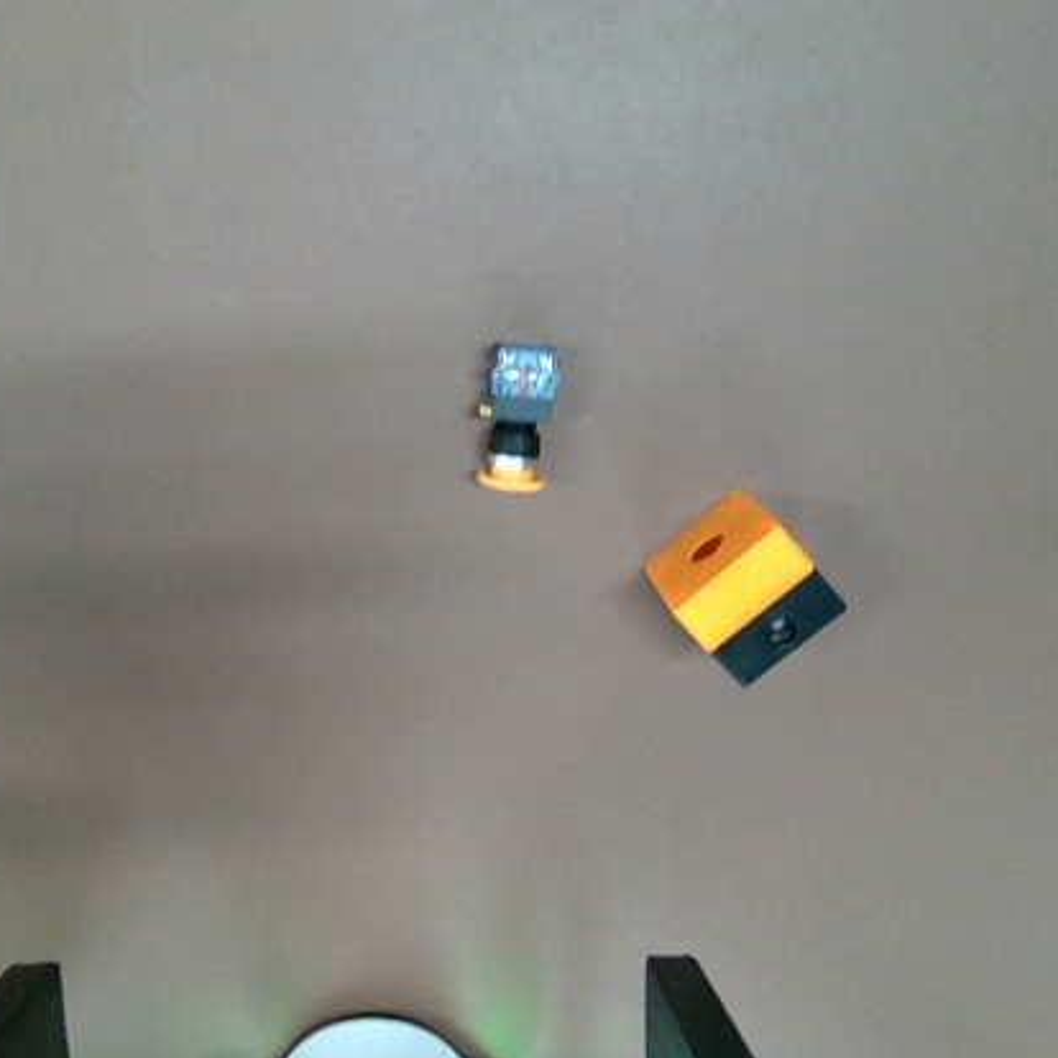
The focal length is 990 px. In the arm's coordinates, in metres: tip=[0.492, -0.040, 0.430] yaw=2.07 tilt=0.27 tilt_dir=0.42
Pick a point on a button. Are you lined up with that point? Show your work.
Button: pixel (744, 586)
Going straight down, the gripper lands at: (407, 438)
Error right in the image ≈ 0.179 m
Error up in the image ≈ -0.065 m
Image right, in the arm's axes = (cos(yaw), sin(yaw)) = (cos(2.07), sin(2.07)) = (-0.479, 0.878)
Image up, in the arm's axes = (-sin(yaw), cos(yaw)) = (-0.878, -0.479)
Move = error right × image right + error up × image up = 0.179 × (-0.479, 0.878) + (-0.065) × (-0.878, -0.479) = (-0.029, 0.188) m
Target = tip + move = (0.492, -0.040) + (-0.029, 0.188) = (0.463, 0.148) m
Distance to move = √((-0.029)² + 0.188²) = 0.190 m
Lined up (within 0.02 m)? 0.190 ≥ 0.02, so no
